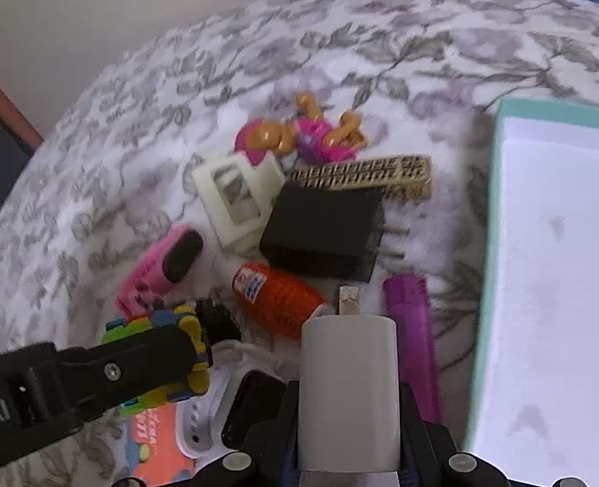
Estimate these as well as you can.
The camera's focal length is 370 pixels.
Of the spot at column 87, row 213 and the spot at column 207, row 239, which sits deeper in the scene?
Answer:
spot at column 87, row 213
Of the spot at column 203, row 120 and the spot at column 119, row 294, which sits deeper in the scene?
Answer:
spot at column 203, row 120
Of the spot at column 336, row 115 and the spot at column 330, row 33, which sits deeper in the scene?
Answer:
spot at column 330, row 33
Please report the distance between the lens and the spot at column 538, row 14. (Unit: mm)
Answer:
254
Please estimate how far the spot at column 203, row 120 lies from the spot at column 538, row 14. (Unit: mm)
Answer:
330
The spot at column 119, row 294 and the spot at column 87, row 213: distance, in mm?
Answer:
181
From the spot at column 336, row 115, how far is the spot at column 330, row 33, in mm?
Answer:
146
